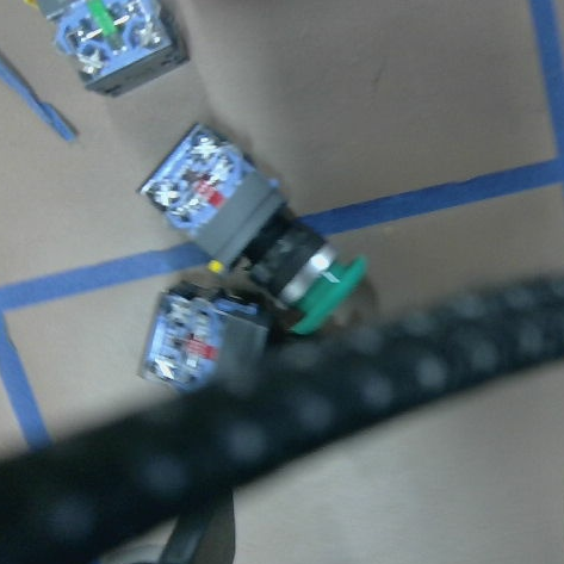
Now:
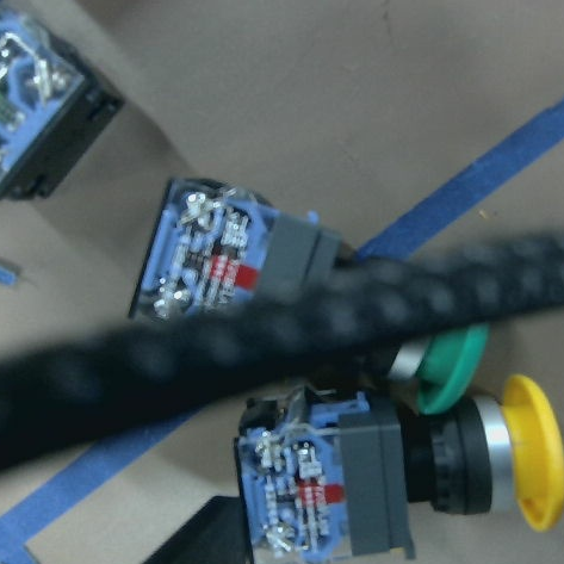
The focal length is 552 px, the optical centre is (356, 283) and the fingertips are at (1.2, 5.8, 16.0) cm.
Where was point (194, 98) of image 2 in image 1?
[234, 75]
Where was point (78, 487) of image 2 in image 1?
[53, 289]
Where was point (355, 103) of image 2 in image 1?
[334, 124]
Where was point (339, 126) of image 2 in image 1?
[318, 134]
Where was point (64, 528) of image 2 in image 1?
[34, 312]
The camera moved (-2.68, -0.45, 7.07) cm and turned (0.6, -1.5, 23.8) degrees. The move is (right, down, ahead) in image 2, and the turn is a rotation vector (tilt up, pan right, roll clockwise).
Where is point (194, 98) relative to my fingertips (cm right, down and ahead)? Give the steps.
In image 1: (234, 75)
Lens distortion: small
Without the rotation = (234, 75) rotated by (-0.6, 1.5, -23.8) degrees = (178, 146)
Parallax in y = 146 - 98 = 48 px
Pixels from centre = 146 - 283 = -137 px
Depth = (focal length · move down - pixels from centre · move ahead) / parallax = (552 · (-0.45) - (-137) · 7.07) / 48 = (-248.4 - (-968.59)) / 48 = 720.19 / 48 = 15.0 cm
Right of the camera = (x - centre x) · depth / focal length = (194 - 356) · 15.0 / 552 = -4.4 cm
Down from the camera = (y - centre y) · depth / focal length = (98 - 283) · 15.0 / 552 = -5.0 cm
Offset = (right, down, depth) - fingertips = (-4.4, -5.0, 15.0) - (1.2, 5.8, 16.0) = (-5.6, -10.8, -1.0) cm
Would closing now pinch that exact spot? no
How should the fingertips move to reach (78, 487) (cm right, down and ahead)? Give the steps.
In image 1: (53, 289)
Lens distortion: small
Without the rotation = (53, 289) rotated by (-0.6, 1.5, -23.8) degrees = (100, 412)
Parallax in y = 412 - 487 = -75 px
Pixels from centre = 412 - 283 = 129 px
Depth = (focal length · move down - pixels from centre · move ahead) / parallax = (552 · (-0.45) - 129 · 7.07) / (-75) = (-248.4 - 912.03) / (-75) = -1160.43 / (-75) = 15.5 cm
Right of the camera = (x - centre x) · depth / focal length = (78 - 356) · 15.5 / 552 = -7.8 cm
Down from the camera = (y - centre y) · depth / focal length = (487 - 283) · 15.5 / 552 = 5.7 cm
Offset = (right, down, depth) - fingertips = (-7.8, 5.7, 15.5) - (1.2, 5.8, 16.0) = (-9.0, -0.1, -0.5) cm
Would closing now pinch that exact spot? no
